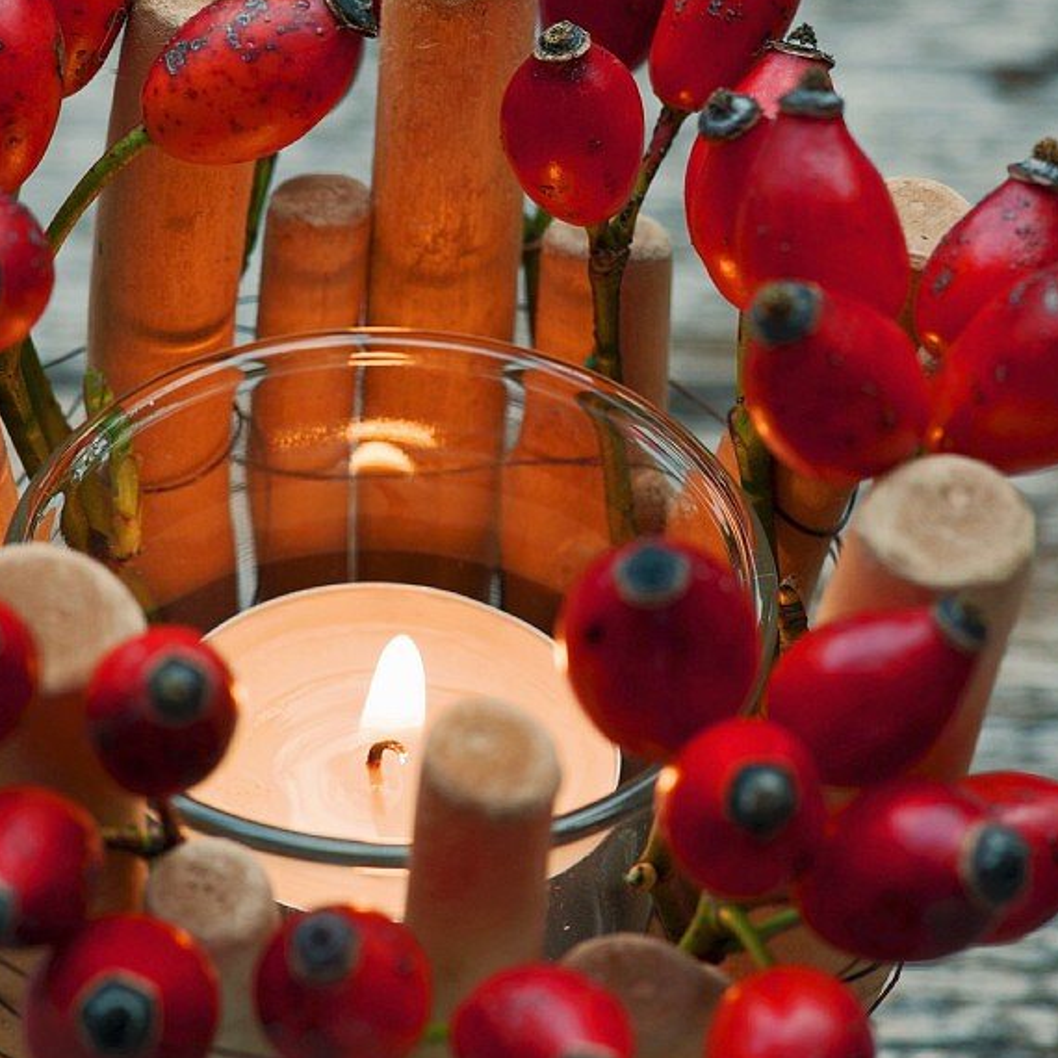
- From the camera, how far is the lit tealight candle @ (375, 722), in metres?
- 0.327 metres
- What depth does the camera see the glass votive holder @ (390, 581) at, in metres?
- 0.346 metres
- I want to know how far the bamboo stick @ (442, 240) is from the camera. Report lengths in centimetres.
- 32.5 centimetres
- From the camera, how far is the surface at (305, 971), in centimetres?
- 24.9 centimetres
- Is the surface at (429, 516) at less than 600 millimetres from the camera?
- yes
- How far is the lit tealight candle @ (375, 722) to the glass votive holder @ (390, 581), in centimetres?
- 2.3 centimetres
